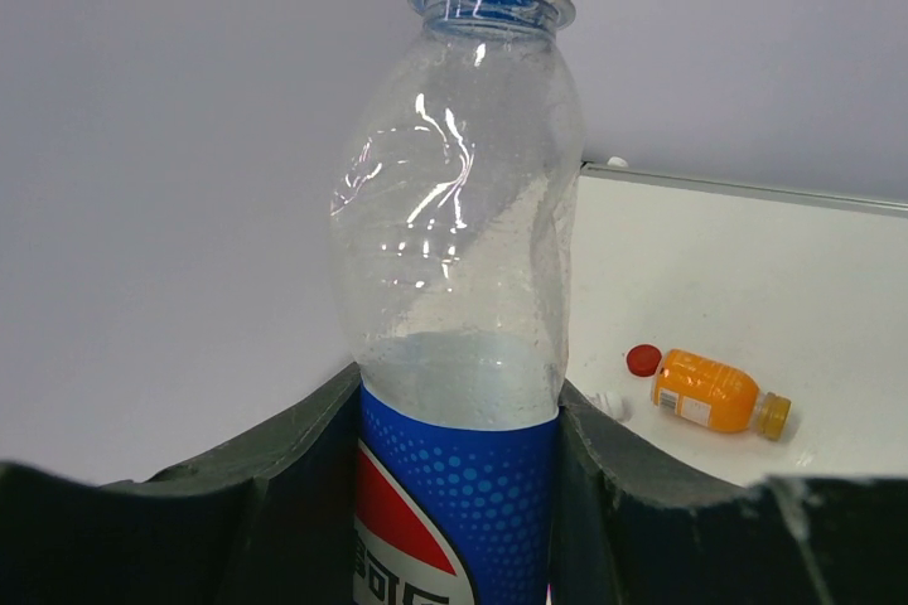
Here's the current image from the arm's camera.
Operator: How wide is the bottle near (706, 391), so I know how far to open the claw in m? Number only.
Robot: 0.060
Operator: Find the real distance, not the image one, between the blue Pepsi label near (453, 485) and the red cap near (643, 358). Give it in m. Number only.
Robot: 0.571
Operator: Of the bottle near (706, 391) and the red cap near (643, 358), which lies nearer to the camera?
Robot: bottle
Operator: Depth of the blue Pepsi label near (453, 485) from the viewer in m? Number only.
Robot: 0.090
